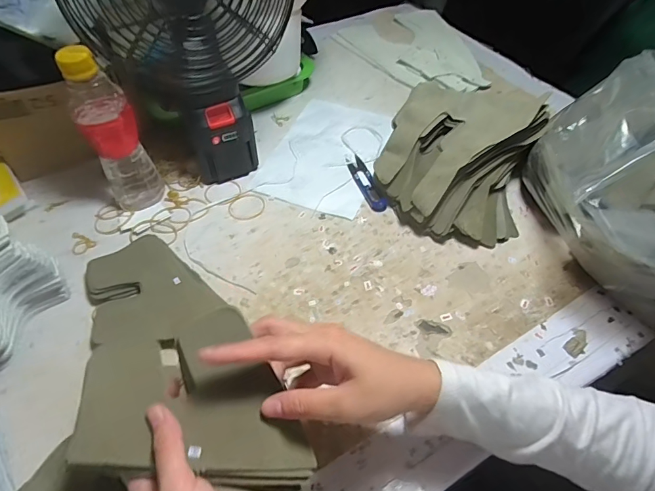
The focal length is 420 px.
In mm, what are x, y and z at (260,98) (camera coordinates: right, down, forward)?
(-99, -215, 622)

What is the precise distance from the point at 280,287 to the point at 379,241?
0.126 metres

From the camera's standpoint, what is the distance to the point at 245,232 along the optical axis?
0.502 m

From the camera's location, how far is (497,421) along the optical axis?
0.287 meters

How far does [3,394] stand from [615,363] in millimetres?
560

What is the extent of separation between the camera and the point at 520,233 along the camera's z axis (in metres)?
0.484

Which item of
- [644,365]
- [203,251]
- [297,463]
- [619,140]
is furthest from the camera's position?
[644,365]

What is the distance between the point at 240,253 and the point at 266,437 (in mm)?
243

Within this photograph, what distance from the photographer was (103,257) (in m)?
0.457

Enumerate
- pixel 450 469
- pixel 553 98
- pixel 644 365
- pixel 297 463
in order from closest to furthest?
pixel 297 463 < pixel 450 469 < pixel 644 365 < pixel 553 98

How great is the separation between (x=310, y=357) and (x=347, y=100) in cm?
49.3

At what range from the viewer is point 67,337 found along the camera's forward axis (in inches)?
16.56

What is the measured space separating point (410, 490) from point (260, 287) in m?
0.236

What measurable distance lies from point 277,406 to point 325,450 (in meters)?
0.102

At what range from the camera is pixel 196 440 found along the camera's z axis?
27.1 centimetres

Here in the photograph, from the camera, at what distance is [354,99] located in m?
0.661

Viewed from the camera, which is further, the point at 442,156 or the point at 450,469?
the point at 442,156

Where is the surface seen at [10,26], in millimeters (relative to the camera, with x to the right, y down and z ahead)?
(-333, -230, 445)

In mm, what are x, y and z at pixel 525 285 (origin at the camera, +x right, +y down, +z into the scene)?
(208, 42, 446)

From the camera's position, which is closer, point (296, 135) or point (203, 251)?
point (203, 251)

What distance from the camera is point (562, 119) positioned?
1.553ft

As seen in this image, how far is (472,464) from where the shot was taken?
0.337m
